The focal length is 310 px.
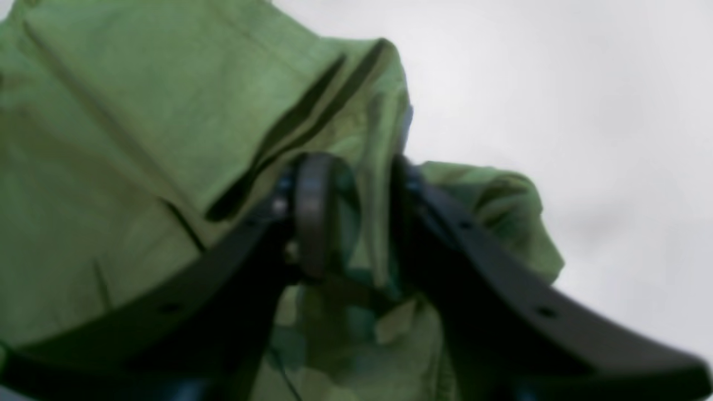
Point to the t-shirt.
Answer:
(140, 139)

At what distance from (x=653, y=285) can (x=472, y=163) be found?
0.07 metres

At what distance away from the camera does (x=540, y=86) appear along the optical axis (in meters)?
0.11

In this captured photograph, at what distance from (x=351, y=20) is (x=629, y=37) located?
9.5 cm

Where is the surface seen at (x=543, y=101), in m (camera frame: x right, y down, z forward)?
(0.065, -0.035, 0.107)

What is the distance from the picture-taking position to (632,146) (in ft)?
0.34

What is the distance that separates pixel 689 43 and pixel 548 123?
47 mm

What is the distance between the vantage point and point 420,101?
0.12 m

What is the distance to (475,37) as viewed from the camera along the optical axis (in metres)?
0.11

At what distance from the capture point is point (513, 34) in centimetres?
10.6

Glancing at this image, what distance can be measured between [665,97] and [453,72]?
0.224 feet

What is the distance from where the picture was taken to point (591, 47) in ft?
0.33

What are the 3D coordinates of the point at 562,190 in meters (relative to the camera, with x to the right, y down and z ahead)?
(0.073, -0.004, 0.109)

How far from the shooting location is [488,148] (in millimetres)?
113

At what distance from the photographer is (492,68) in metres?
0.11
